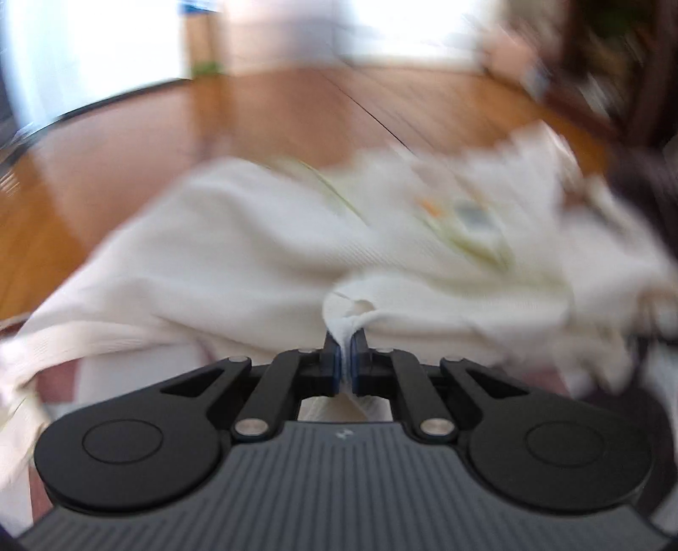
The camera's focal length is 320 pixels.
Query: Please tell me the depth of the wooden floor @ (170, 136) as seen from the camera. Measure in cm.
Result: 53.8
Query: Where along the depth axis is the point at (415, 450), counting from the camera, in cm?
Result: 5.6
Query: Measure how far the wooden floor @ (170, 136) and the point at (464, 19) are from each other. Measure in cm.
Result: 122.9
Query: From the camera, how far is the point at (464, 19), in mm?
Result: 922
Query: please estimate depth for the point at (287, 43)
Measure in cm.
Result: 90.0
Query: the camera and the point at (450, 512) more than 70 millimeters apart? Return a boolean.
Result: false
